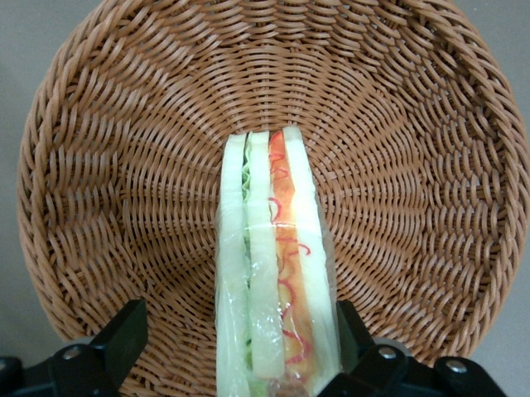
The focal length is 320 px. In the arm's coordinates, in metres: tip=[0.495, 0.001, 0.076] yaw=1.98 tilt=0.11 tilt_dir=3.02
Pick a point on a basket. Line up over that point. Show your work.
Basket: at (124, 165)
Where the gripper would land: (243, 305)
Error right in the image: about -0.080 m
Error up in the image: about 0.075 m
Image right, in the arm's axes = (cos(yaw), sin(yaw)) = (cos(1.98), sin(1.98)) = (-0.398, 0.917)
Image up, in the arm's axes = (-sin(yaw), cos(yaw)) = (-0.917, -0.398)
Move = error right * image right + error up * image up = -0.080 * (-0.398, 0.917) + 0.075 * (-0.917, -0.398) = (-0.037, -0.103) m
New position = tip + move = (0.495, 0.001) + (-0.037, -0.103) = (0.458, -0.102) m
Length of the move = sqrt((-0.037)^2 + (-0.103)^2) = 0.109 m
Already lined up (within 0.02 m)? 0.109 >= 0.02, so no
